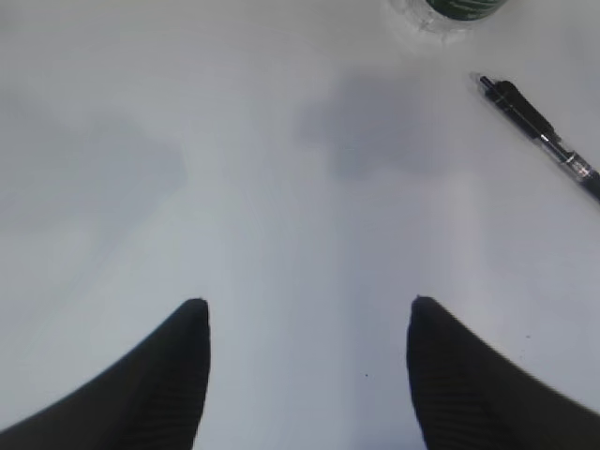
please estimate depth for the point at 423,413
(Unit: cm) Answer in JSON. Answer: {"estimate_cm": 11}
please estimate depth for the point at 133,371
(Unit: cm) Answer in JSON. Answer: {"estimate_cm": 8}
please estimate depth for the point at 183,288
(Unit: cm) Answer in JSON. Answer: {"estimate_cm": 28}
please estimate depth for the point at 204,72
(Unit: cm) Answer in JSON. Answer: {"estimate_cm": 28}
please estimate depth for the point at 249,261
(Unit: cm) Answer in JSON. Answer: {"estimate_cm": 28}
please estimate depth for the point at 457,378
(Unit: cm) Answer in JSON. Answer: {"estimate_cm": 9}
